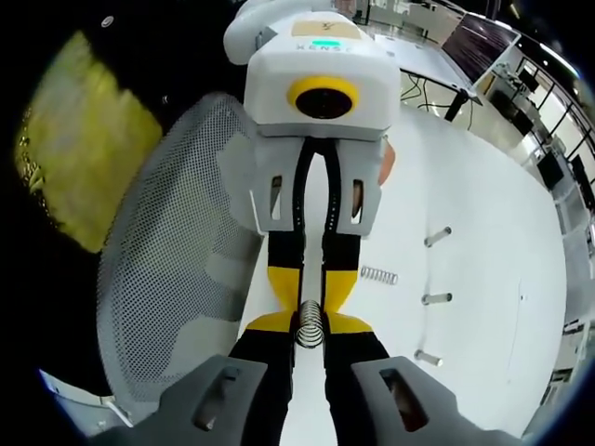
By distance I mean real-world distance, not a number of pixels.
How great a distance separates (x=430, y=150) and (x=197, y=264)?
488mm

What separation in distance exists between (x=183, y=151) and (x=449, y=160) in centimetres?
49.9

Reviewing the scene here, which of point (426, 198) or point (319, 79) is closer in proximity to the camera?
point (319, 79)

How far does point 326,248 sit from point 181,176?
7.14 inches

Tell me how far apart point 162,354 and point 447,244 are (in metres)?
0.437

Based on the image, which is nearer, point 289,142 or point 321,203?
point 289,142

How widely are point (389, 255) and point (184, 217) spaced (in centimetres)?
27.6

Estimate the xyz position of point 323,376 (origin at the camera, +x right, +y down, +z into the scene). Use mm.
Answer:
(23, 198, 206)

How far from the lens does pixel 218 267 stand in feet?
0.813

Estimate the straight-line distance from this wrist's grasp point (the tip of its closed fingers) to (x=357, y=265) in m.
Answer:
0.048

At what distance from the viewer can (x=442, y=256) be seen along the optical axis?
10.41 inches

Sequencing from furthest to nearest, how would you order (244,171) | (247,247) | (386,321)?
(247,247)
(244,171)
(386,321)

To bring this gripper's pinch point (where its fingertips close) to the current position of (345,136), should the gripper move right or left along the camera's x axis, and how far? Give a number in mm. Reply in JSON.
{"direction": "right", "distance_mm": 19}

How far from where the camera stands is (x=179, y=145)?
0.174 metres

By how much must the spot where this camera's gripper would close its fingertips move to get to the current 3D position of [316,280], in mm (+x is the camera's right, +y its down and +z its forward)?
(10, 9, 131)

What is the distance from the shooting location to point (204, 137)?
199mm

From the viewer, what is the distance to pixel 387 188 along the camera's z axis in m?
0.311

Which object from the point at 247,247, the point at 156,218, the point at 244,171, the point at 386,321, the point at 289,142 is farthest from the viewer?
the point at 247,247

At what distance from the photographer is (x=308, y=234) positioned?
11.05 inches

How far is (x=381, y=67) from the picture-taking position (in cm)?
4.7

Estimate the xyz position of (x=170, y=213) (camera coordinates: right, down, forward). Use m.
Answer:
(-0.148, -0.015, 0.180)

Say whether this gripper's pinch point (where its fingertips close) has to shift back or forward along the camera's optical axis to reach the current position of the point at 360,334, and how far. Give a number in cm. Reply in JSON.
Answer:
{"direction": "back", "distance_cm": 4.7}

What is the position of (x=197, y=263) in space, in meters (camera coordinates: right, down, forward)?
(-0.134, 0.045, 0.216)

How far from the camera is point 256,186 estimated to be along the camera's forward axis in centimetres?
11.5

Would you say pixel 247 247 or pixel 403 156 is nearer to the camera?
pixel 247 247

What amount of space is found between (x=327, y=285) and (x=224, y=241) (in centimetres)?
18.5

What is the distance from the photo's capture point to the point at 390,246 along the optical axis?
0.273 metres
